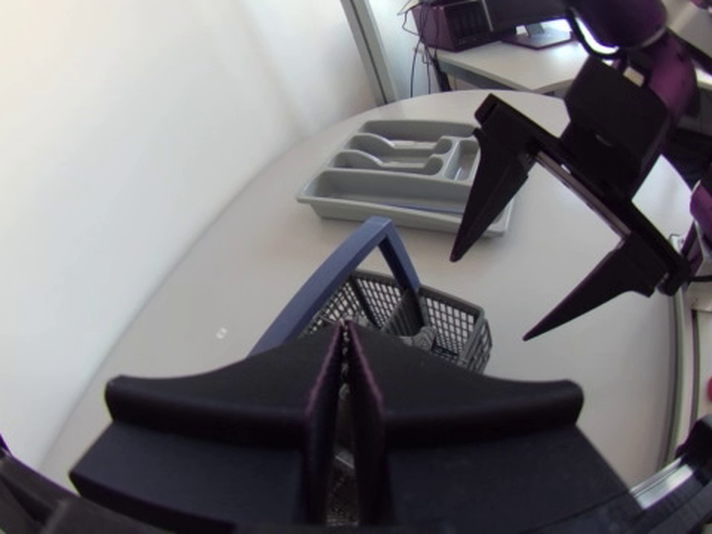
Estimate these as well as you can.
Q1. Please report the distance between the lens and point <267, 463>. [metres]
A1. I'd say 0.04 metres.

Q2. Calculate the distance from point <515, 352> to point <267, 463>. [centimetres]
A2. Close to 36 centimetres.

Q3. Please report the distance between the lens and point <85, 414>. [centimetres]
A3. 46 centimetres, roughly.

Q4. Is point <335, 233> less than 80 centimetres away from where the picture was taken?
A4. yes

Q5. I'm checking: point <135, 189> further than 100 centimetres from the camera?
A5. no

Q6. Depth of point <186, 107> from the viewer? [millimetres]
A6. About 630 millimetres from the camera.

